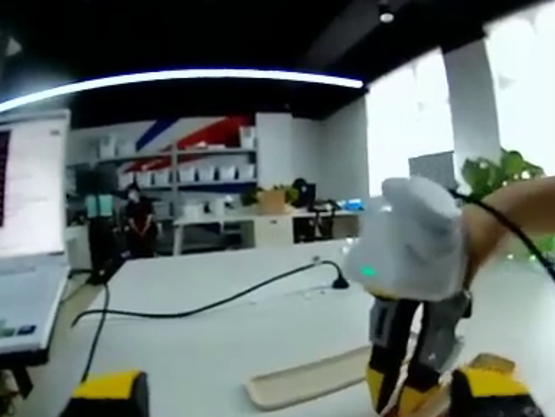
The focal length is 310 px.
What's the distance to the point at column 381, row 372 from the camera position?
About 21.5 centimeters
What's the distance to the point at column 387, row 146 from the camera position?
About 371.1 centimeters
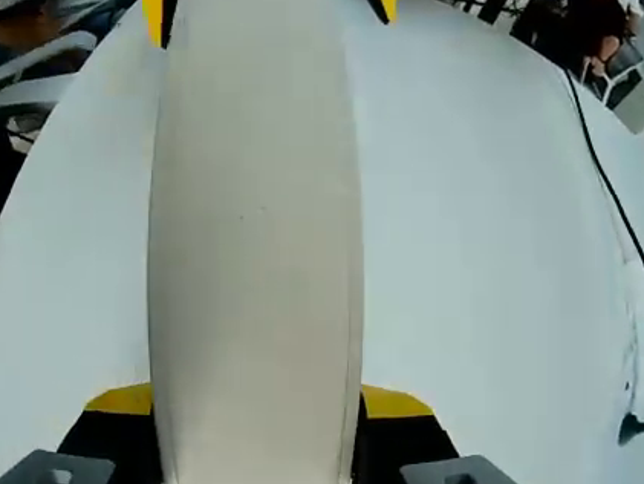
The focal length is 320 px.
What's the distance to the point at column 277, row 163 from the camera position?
About 8.2 centimeters
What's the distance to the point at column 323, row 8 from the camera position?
About 9.3 centimeters
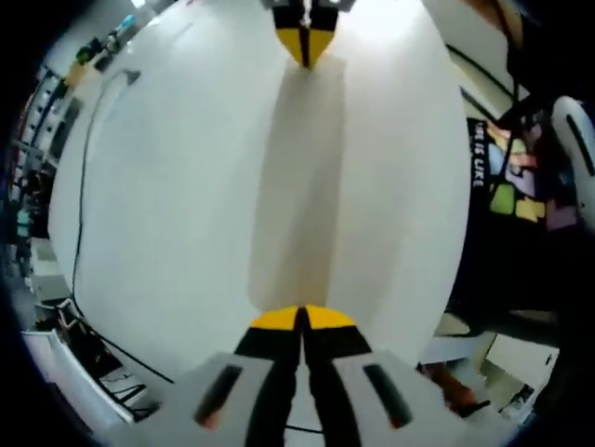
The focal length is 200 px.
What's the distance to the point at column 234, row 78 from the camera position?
About 17.9 centimeters
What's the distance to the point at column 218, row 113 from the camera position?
About 17.4 centimeters
